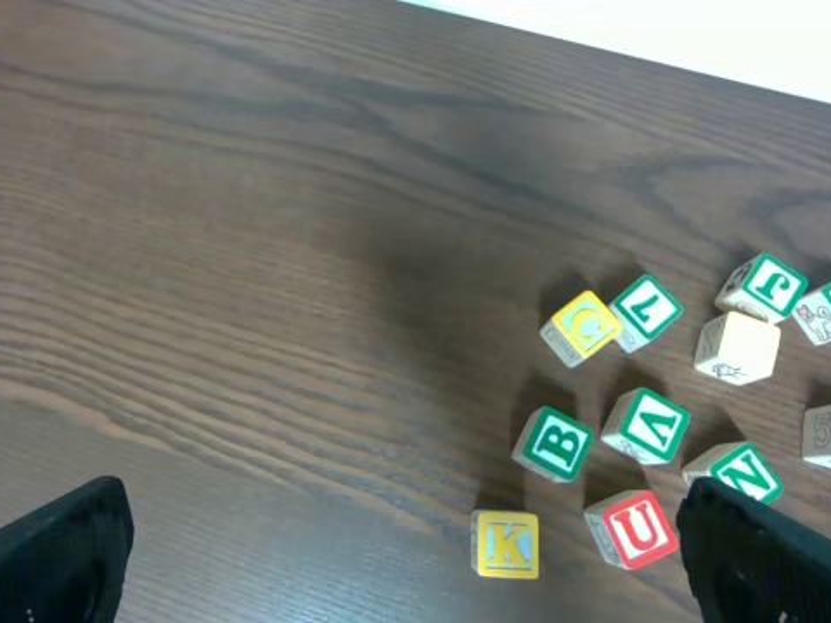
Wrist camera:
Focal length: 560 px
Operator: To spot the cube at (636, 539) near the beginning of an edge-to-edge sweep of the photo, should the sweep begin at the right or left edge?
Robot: right
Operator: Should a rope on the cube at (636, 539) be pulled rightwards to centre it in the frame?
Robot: no
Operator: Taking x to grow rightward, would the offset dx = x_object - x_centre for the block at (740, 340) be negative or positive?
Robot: positive
